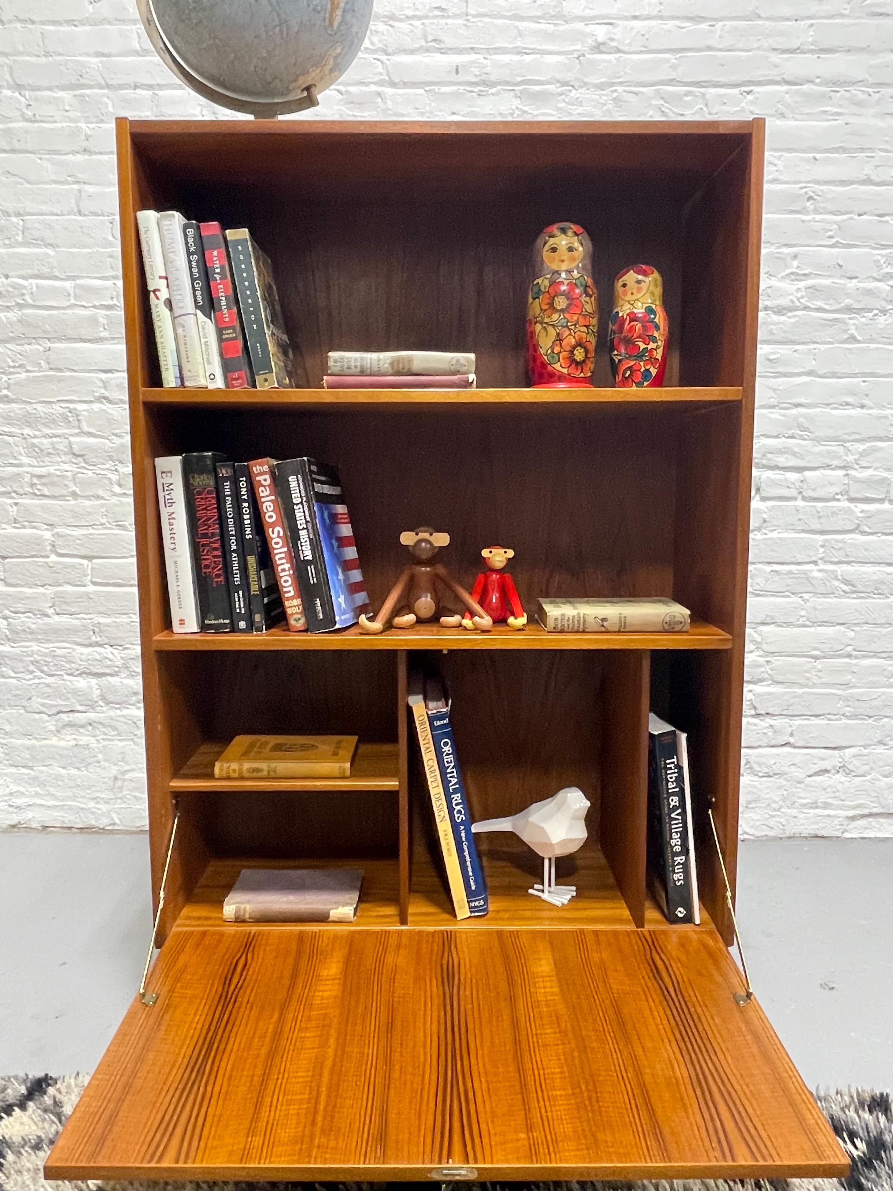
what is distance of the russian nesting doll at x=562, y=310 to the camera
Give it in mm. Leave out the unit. 1287
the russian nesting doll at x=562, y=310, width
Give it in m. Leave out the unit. 0.088
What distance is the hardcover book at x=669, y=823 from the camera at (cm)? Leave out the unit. 131.4
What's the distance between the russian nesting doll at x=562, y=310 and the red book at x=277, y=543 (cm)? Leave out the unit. 46.1
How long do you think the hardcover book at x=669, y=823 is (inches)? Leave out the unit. 10.1
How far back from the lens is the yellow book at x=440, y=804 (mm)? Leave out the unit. 1328
